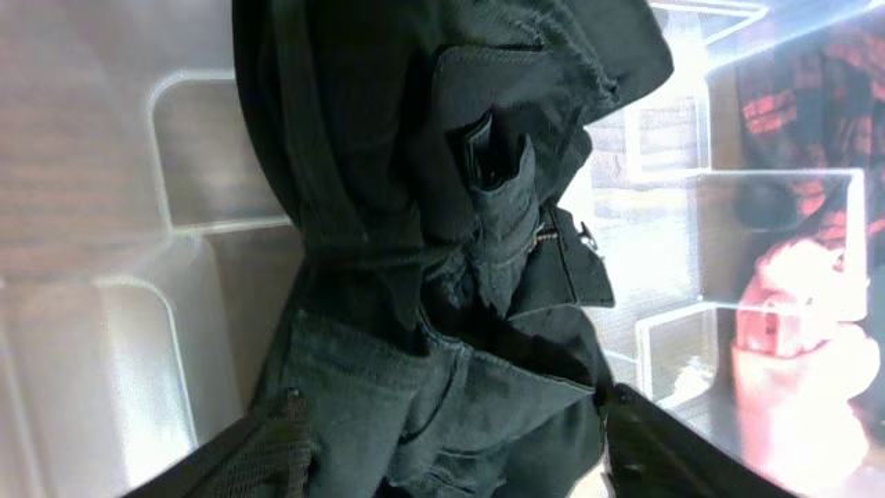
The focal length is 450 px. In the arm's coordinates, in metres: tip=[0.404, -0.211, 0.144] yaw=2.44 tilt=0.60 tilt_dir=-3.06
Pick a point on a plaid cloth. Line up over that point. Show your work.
Plaid cloth: at (812, 83)
Going straight down, the gripper lands at: (371, 348)
Gap right in the picture ≈ 0.372 m
Gap up in the picture ≈ 0.156 m
Picture right, in the arm's axes = (cos(yaw), sin(yaw)) = (cos(2.44), sin(2.44)) = (-0.764, 0.645)
Picture up, in the arm's axes = (-sin(yaw), cos(yaw)) = (-0.645, -0.764)
Move = gap right · picture right + gap up · picture up = 0.372 · (-0.764, 0.645) + 0.156 · (-0.645, -0.764) = (-0.385, 0.121) m
New position = tip + move = (0.404, -0.211) + (-0.385, 0.121) = (0.019, -0.090) m
Length of the move = √((-0.385)² + 0.121²) = 0.404 m
Lined up before moving (within 0.02 m)? 0.404 ≥ 0.02, so no
